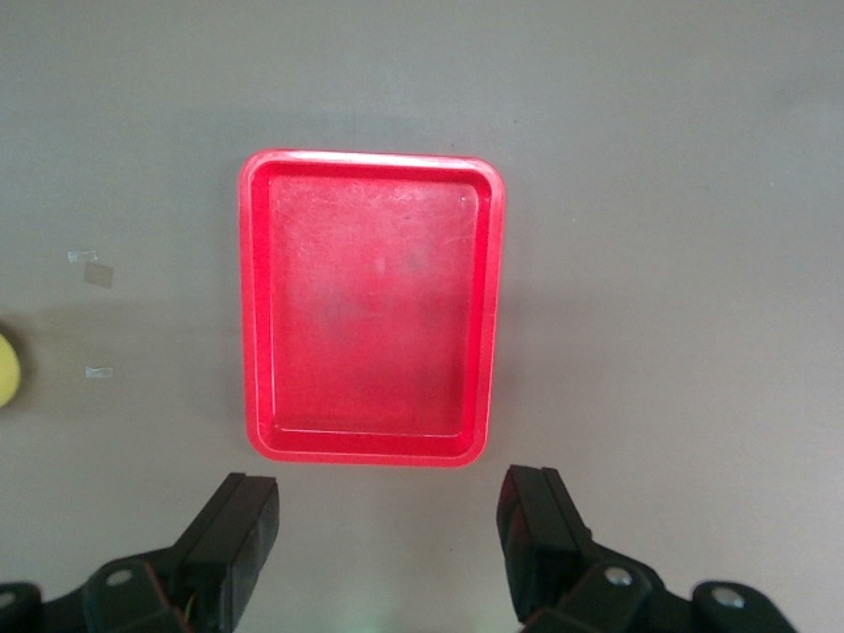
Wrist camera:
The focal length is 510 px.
From the image, the width of the red tray is estimated at 262 millimeters.
In this image, the depth of the red tray is roughly 545 millimeters.
